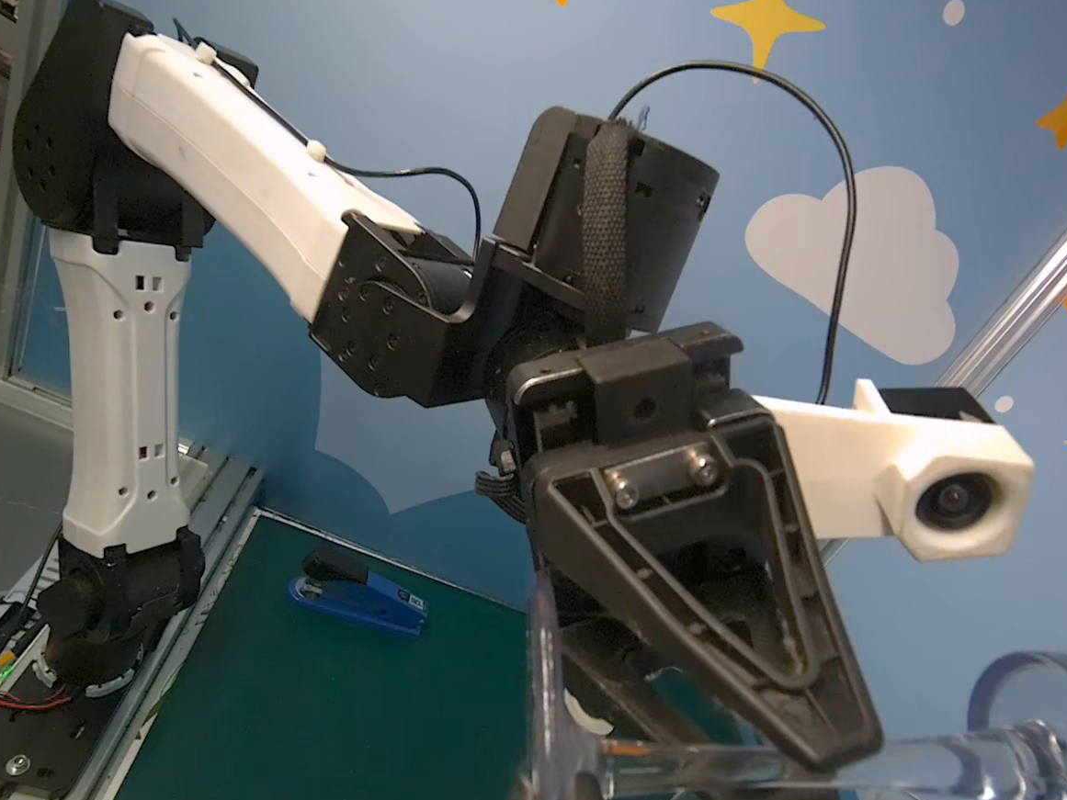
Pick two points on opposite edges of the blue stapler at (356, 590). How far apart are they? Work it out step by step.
True span ≈ 13.8 cm
Endpoints: (303, 573), (425, 612)
Apparent span = √((425 - 303)² + (612 - 573)²) = 128 px
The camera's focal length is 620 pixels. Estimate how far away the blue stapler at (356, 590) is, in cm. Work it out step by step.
Depth = focal length × true span / apparent span = 620 × 13.8 / 128 = 66.8 cm
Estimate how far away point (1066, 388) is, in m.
0.68
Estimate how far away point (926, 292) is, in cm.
74.5
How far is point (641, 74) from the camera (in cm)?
61.5
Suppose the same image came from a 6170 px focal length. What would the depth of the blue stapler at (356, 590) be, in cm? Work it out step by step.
Depth = focal length × true span / apparent span = 6170 × 13.8 / 128 = 665.2 cm
